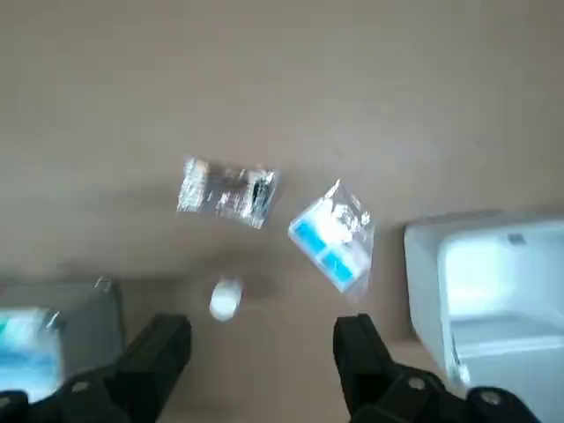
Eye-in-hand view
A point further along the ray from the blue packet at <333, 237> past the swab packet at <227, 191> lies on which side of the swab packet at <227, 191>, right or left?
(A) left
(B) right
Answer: A
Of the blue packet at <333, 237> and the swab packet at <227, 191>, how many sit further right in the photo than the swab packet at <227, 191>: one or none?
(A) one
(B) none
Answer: A
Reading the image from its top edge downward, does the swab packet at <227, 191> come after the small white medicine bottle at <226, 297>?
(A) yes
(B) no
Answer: B
